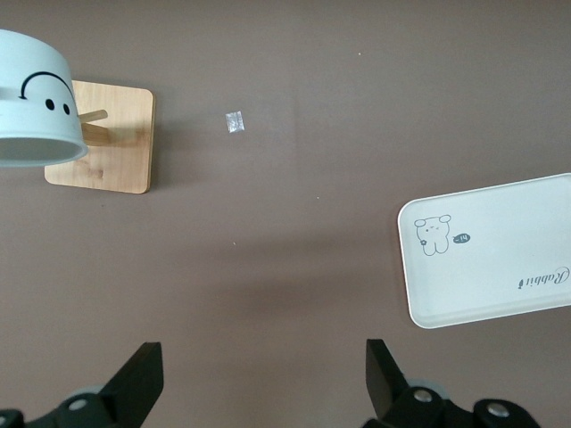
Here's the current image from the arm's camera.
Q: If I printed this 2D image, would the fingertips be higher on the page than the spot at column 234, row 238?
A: no
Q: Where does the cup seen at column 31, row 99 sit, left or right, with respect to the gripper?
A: left
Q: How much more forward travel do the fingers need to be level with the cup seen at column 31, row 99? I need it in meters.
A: 0.113
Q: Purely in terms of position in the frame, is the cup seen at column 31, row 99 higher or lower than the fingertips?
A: higher
